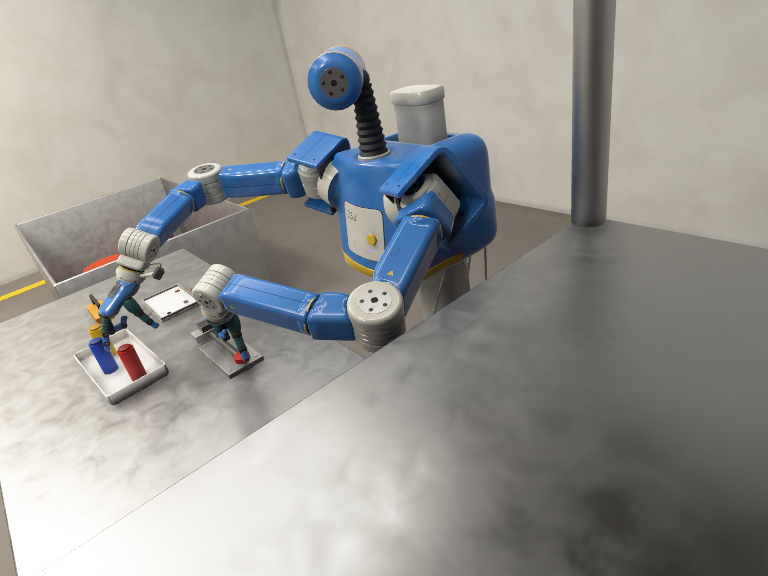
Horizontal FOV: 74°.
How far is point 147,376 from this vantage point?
45.90 inches

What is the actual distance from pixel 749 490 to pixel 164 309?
1421 millimetres

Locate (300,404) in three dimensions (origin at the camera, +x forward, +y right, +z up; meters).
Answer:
(0.713, -0.118, -0.164)

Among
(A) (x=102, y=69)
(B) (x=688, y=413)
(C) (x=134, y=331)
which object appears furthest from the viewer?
(A) (x=102, y=69)

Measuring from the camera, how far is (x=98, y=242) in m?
3.838

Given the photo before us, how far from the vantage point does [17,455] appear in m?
1.040

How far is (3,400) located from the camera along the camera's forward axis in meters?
1.227

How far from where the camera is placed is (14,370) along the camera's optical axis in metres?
1.344

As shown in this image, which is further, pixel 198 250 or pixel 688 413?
pixel 198 250

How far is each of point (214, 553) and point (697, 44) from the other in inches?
119.92

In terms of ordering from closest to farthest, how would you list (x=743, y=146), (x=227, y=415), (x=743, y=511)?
(x=743, y=511) < (x=227, y=415) < (x=743, y=146)

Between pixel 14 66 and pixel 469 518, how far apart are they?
4871 millimetres

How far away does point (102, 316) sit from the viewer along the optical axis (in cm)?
116.6

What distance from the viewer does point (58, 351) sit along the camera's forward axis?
4.573 ft

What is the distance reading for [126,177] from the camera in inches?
181.29

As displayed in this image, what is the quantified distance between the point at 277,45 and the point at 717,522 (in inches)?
220.55

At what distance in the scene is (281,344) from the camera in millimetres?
1234

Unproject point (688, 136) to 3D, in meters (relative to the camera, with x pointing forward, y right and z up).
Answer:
(2.742, 1.651, 0.821)

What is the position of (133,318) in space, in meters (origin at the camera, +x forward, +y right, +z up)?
(1.491, -0.738, -0.090)

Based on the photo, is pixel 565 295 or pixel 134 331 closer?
pixel 565 295

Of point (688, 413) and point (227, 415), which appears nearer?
point (688, 413)

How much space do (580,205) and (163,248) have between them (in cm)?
225.2

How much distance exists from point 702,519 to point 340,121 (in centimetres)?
503.5
